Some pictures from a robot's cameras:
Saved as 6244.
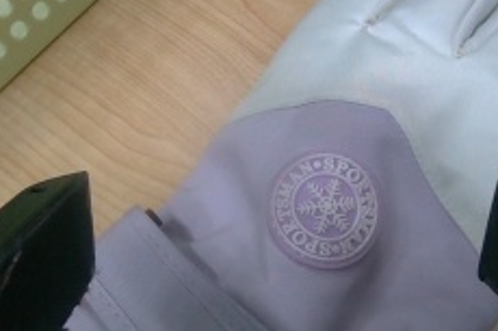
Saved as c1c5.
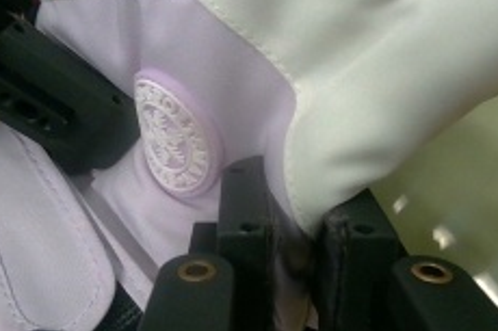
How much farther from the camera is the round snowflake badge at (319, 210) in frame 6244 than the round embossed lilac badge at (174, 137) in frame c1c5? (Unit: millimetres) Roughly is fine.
27 millimeters
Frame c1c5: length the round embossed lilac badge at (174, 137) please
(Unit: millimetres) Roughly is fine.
approximately 21 millimeters
